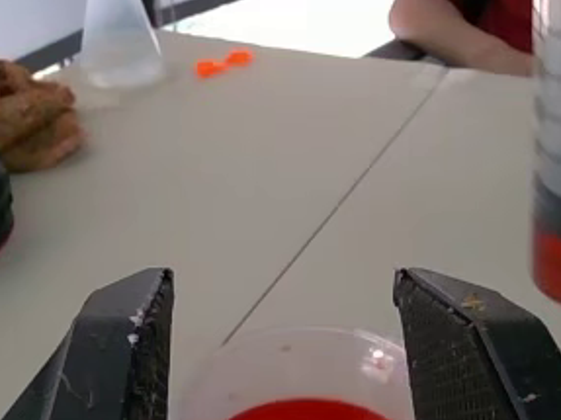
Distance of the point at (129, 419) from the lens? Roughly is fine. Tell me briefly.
I'd say 7 centimetres.
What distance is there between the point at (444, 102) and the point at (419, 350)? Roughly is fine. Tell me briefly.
Close to 66 centimetres.
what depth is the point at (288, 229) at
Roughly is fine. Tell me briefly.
It's 54 centimetres away.
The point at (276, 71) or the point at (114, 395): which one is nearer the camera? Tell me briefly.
Going with the point at (114, 395).
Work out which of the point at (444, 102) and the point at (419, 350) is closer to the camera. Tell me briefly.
That's the point at (419, 350).
